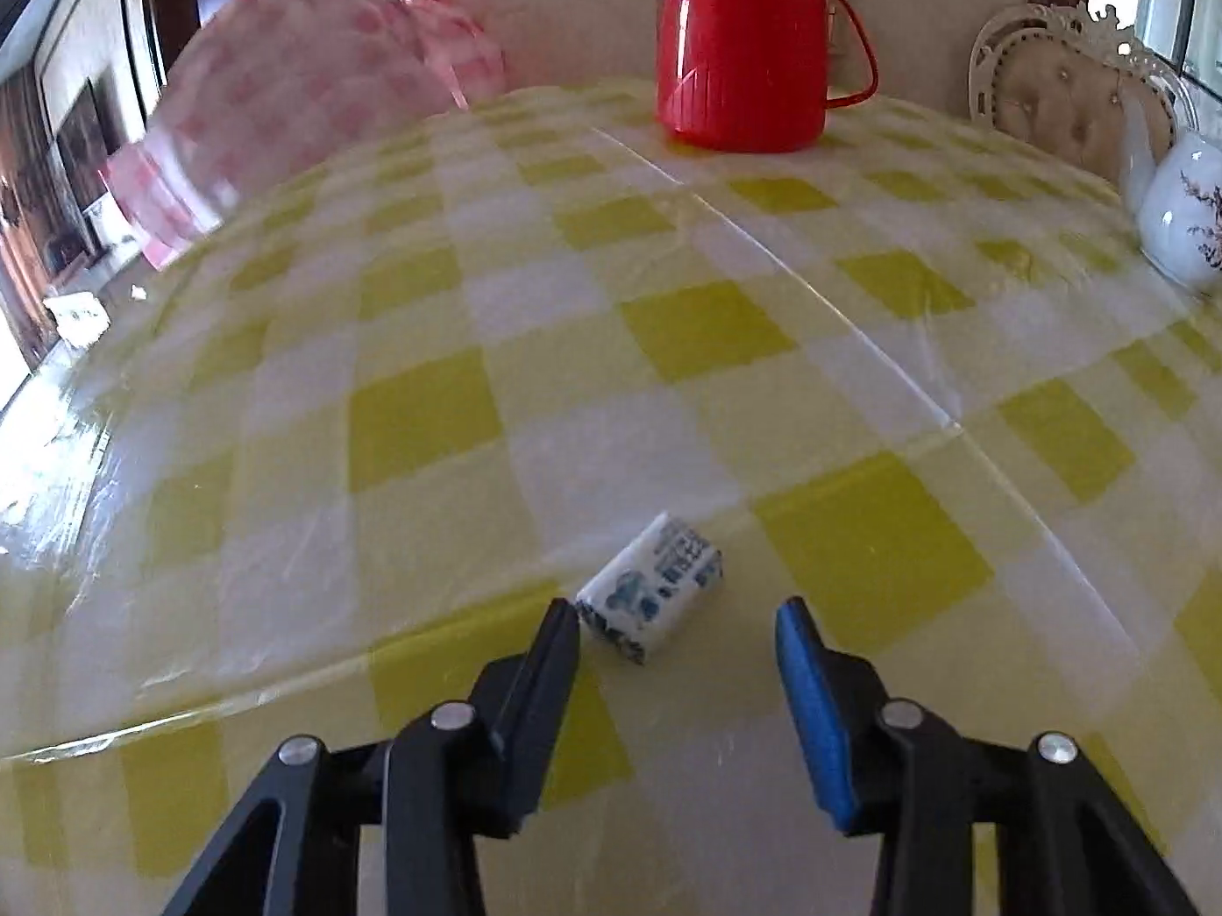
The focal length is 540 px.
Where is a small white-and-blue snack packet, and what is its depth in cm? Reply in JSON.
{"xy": [653, 585], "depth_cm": 12.6}
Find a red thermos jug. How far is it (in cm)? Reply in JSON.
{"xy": [741, 36], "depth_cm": 29.1}
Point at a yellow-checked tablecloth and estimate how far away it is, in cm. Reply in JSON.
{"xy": [700, 343], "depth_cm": 20.1}
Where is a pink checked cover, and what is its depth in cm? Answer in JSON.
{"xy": [306, 114], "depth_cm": 56.5}
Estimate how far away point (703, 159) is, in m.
0.343
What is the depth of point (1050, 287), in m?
0.253
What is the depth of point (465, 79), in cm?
77.7
